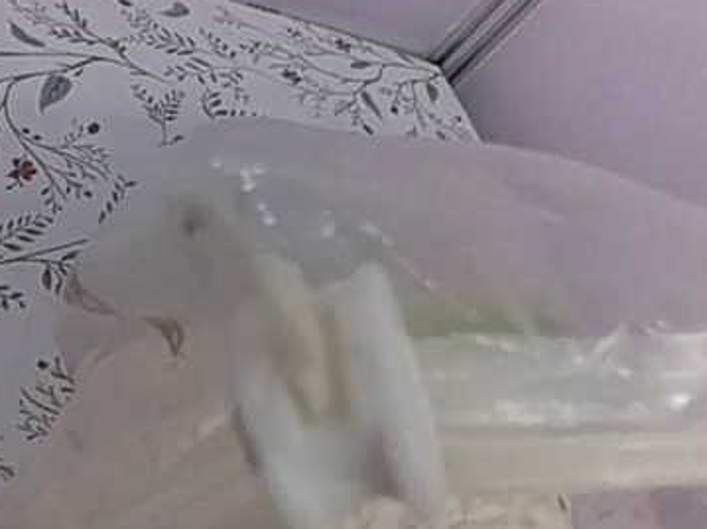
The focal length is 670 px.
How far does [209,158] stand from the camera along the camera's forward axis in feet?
1.088

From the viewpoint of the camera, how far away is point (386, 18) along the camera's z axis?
0.582 meters

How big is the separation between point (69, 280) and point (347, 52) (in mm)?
338

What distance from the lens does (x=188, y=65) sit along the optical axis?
39.3 centimetres

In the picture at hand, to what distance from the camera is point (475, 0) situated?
1.972 feet

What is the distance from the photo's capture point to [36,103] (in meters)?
0.306

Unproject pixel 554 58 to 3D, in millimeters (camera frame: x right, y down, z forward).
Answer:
(185, -192, 585)

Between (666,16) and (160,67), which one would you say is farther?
(666,16)

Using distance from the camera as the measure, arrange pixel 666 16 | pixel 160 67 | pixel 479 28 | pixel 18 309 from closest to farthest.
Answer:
pixel 18 309, pixel 160 67, pixel 666 16, pixel 479 28

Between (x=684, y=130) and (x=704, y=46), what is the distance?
0.242ft

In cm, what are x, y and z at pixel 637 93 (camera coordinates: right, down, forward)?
(24.1, -14.8, 52.7)

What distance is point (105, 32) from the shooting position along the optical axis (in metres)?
0.366

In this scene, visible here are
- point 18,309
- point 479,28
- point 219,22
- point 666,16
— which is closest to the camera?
point 18,309

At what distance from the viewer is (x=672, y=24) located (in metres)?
0.501

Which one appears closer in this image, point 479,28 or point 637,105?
point 637,105

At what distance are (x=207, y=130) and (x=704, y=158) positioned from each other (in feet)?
1.252

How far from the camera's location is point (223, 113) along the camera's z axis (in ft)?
1.272

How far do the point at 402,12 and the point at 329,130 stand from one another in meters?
0.211

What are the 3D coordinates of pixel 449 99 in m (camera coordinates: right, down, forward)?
(0.087, -0.149, 0.588)

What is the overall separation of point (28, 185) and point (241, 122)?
130 millimetres

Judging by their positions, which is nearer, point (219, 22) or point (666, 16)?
point (219, 22)

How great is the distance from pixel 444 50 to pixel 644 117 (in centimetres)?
21.6

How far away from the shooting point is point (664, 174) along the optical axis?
0.510 meters
